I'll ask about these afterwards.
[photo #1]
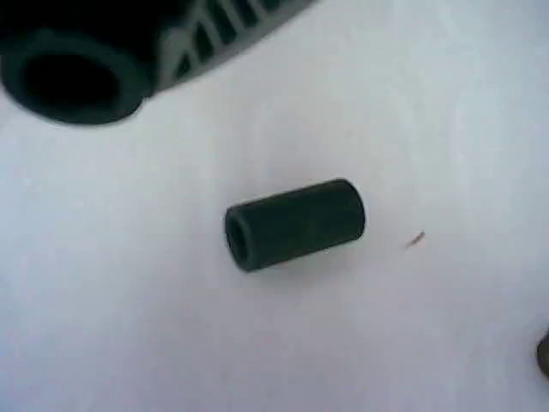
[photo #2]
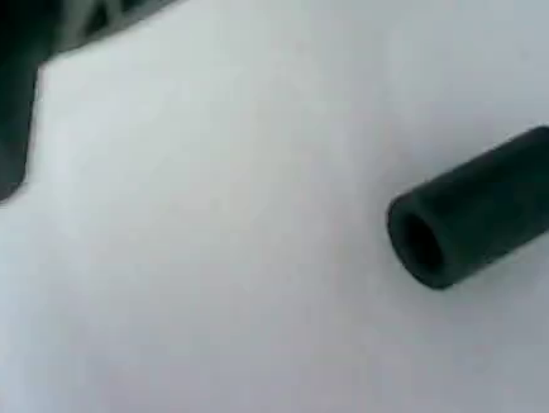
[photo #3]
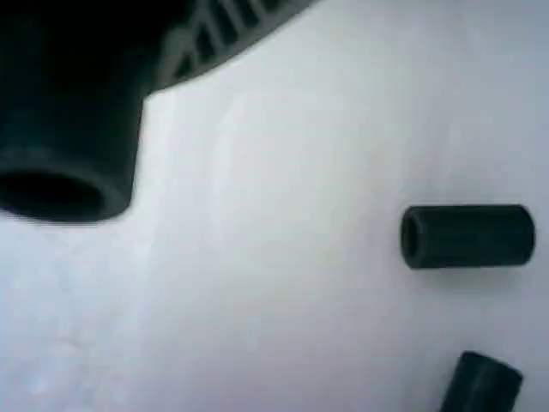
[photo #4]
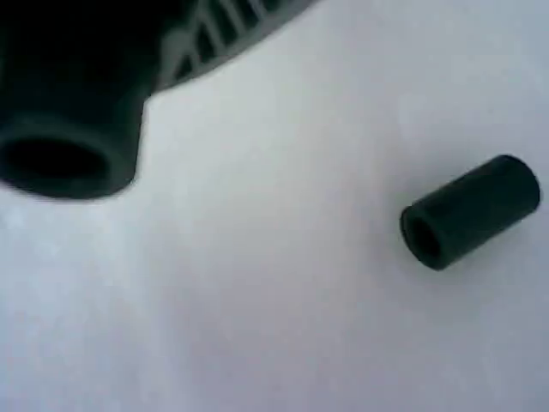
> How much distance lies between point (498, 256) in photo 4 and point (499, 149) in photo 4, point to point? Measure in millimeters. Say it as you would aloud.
fifty-six millimetres
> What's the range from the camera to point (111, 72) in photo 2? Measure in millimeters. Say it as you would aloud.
two hundred fourteen millimetres
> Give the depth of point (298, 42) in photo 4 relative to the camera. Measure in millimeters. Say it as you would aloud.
two hundred two millimetres
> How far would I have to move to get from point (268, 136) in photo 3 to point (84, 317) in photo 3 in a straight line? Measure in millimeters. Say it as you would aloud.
one hundred seventy-one millimetres
